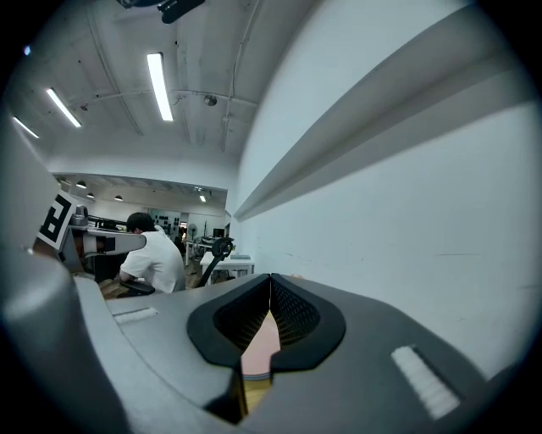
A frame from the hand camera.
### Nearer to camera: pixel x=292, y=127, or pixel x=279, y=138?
pixel x=292, y=127

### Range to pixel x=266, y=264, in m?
1.073m

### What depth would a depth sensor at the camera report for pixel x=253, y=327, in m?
0.079m

